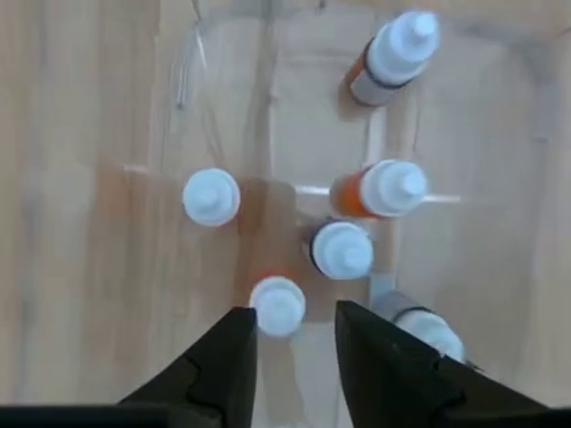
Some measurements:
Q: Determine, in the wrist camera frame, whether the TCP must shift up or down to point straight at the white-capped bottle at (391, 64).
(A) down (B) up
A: B
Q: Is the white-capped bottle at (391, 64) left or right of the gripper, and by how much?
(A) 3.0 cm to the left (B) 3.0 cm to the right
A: B
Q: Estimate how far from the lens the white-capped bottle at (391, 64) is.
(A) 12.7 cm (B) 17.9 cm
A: A
